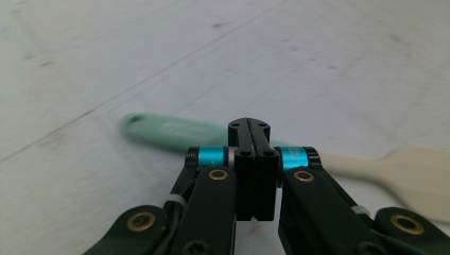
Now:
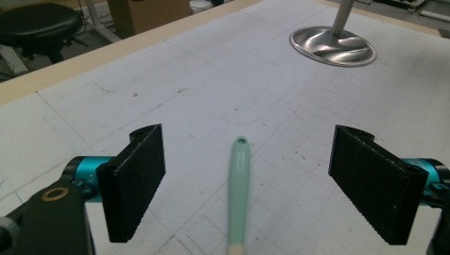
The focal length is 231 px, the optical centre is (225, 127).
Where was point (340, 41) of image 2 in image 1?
out of view
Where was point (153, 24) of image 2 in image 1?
out of view
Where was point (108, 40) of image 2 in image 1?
out of view
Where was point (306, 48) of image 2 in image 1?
out of view
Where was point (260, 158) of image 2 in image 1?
[245, 39]
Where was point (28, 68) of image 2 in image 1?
out of view
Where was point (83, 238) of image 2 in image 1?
on the gripper
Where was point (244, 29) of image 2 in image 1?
out of view
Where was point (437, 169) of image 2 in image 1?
on the gripper
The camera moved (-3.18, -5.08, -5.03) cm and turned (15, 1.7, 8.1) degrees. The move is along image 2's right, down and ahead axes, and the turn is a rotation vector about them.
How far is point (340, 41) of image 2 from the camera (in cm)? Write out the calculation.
Same point in image 1: out of view, so can't triangulate
Estimated depth ≈ 40.4 cm
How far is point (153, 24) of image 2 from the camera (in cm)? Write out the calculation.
Same point in image 1: out of view, so can't triangulate
Estimated depth ≈ 164.9 cm
